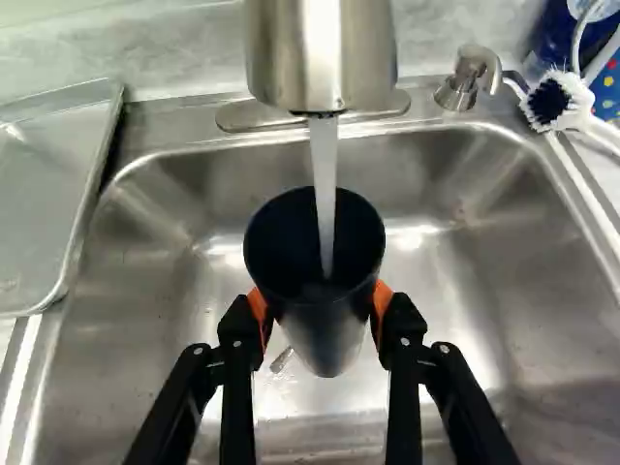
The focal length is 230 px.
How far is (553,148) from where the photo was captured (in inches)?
10.89

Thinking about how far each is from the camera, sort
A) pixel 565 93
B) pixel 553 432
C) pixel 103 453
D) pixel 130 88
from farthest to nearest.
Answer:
pixel 130 88, pixel 553 432, pixel 565 93, pixel 103 453

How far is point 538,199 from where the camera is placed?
0.915 feet

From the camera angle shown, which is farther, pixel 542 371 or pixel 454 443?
pixel 542 371

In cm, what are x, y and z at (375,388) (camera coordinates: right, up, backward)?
(8.8, -23.3, -36.4)

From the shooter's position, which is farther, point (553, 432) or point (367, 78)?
point (553, 432)

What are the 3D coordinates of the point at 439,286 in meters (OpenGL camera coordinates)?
(0.215, -0.080, -0.415)

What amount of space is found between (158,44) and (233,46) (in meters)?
0.09

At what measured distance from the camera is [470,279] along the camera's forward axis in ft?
1.30

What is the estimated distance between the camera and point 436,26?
0.995ft

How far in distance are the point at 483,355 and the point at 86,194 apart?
0.57 metres

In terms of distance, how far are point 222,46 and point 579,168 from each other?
469 millimetres

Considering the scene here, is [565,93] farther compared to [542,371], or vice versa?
[542,371]

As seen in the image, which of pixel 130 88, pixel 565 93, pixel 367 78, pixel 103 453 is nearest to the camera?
pixel 367 78

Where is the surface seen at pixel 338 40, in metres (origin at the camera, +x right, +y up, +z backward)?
(0.005, 0.056, -0.063)

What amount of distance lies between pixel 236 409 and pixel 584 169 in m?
0.41

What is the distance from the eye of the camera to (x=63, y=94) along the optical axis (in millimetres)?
315

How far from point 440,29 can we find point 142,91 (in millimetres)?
427

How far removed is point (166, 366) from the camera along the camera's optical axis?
12.89 inches

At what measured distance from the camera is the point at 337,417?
348 mm

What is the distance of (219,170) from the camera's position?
0.32m

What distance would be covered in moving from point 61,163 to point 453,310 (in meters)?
0.61

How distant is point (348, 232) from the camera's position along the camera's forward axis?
145 millimetres
